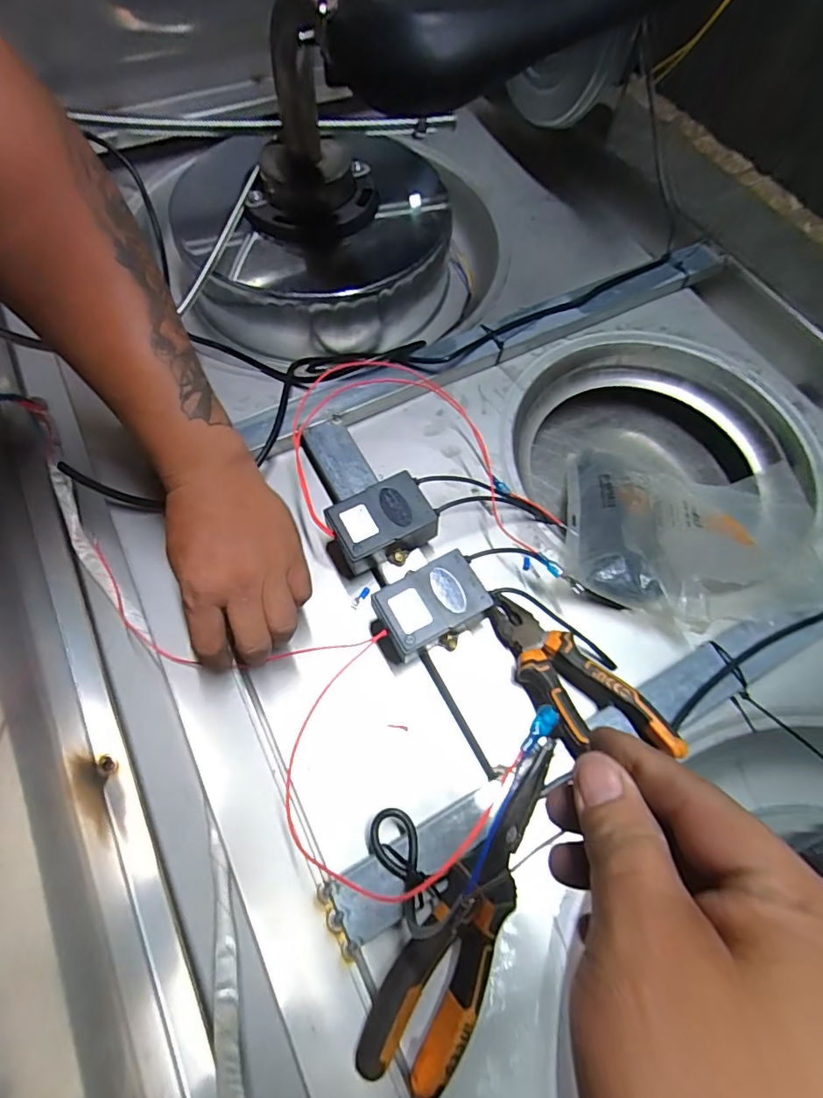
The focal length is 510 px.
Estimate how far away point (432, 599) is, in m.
0.37
